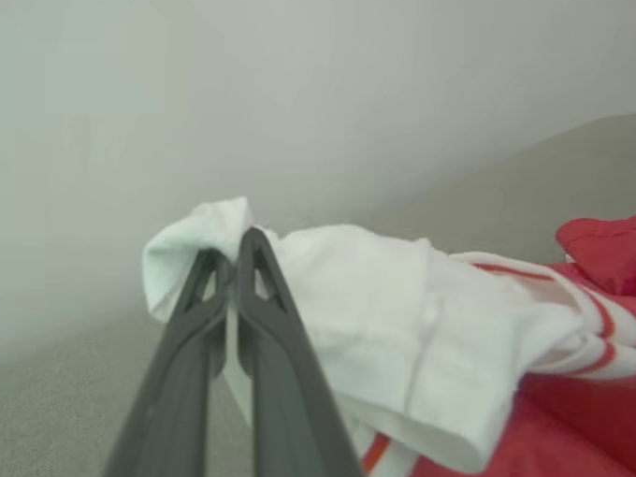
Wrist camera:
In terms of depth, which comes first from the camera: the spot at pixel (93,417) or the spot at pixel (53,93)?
The spot at pixel (93,417).
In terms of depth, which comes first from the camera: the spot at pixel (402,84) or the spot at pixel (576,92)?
The spot at pixel (402,84).
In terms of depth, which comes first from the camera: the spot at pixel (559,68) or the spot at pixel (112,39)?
The spot at pixel (112,39).
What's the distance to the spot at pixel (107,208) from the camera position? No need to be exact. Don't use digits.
Forty-seven centimetres.
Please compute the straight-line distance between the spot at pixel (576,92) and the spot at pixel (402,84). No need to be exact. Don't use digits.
Thirty-six centimetres.
